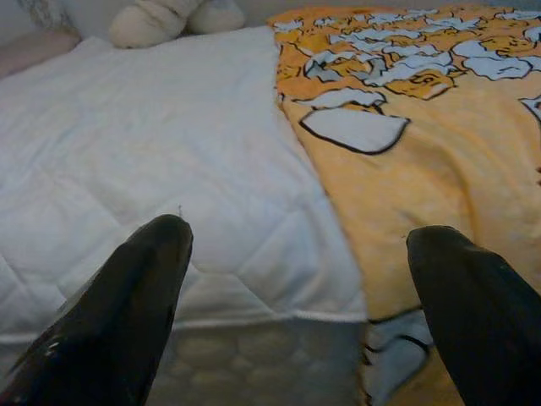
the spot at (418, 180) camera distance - 35.8 cm
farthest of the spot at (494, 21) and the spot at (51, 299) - the spot at (494, 21)
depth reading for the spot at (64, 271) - 35.1 cm
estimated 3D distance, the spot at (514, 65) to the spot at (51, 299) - 76.4 cm
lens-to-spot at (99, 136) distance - 54.4 cm
